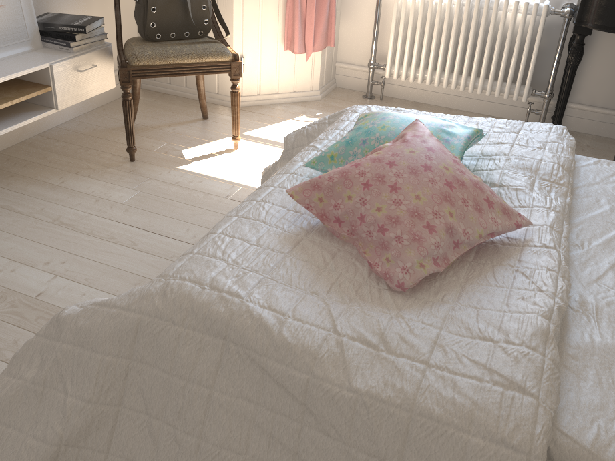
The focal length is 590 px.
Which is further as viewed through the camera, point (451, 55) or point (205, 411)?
point (451, 55)

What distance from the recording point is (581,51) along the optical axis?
2.70 metres

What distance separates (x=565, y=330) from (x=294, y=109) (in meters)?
2.40

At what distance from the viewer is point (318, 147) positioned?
5.28ft

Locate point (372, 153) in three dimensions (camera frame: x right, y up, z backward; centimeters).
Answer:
(15, 17, -131)

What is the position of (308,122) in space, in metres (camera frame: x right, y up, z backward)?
(0.01, 0.57, -3.08)

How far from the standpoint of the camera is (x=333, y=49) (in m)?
3.44

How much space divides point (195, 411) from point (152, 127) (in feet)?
7.04

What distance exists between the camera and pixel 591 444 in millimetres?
858

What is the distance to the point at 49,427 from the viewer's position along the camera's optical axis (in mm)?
1056

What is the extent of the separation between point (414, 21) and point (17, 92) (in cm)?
202

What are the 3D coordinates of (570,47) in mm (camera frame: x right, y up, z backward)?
(1359, 944, -2937)

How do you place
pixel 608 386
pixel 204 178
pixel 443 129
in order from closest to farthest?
pixel 608 386 → pixel 443 129 → pixel 204 178

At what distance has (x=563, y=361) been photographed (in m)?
0.98

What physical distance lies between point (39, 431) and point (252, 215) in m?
0.55

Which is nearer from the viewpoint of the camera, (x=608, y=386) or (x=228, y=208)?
(x=608, y=386)

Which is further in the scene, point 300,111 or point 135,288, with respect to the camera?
point 300,111

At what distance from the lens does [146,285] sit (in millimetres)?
1086

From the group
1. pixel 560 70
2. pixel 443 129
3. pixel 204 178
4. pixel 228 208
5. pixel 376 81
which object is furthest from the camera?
pixel 376 81

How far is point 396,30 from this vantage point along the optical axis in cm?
319

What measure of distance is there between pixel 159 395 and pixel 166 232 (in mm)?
1143

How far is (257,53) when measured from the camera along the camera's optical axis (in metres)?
3.10

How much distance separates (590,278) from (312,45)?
7.52 ft
